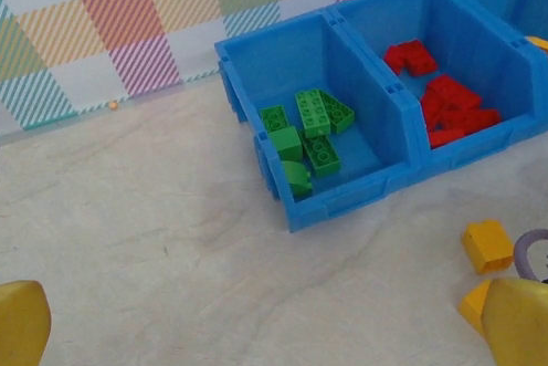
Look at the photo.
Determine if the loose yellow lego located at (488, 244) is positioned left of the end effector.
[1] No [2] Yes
1
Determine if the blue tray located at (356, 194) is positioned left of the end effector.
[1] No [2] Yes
1
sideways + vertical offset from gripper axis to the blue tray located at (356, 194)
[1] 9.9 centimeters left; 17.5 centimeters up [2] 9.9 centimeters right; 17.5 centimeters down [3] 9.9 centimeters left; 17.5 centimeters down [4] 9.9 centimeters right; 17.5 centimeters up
2
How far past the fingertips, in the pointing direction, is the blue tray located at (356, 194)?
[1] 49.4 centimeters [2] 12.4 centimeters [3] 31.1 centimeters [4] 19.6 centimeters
3
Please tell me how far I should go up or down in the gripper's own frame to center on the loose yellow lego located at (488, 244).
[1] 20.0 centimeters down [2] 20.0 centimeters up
1
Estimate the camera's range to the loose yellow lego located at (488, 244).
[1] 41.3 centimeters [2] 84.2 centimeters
1
